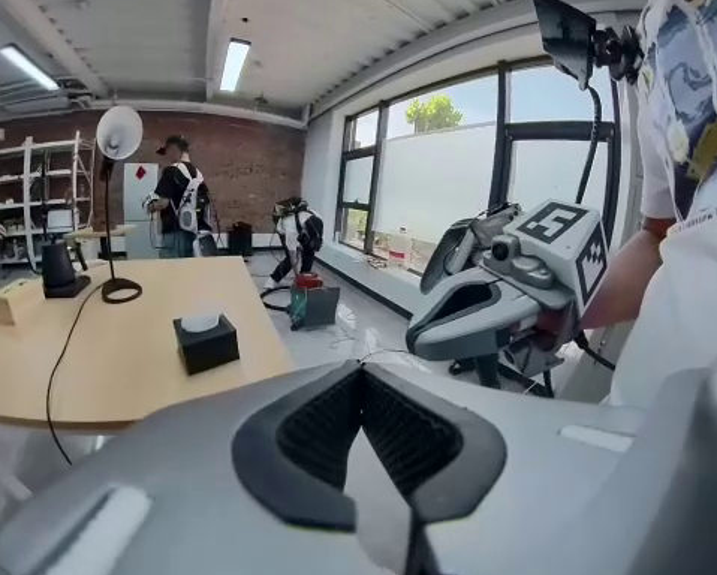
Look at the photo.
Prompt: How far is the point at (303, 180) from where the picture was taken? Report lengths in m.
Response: 4.216m

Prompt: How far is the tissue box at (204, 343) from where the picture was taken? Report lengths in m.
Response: 0.399m

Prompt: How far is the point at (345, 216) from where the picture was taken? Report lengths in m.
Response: 3.796m

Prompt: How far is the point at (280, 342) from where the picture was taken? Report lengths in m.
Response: 0.549m

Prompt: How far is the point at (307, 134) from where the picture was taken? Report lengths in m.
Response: 3.900m

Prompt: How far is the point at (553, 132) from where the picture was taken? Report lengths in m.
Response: 1.152m

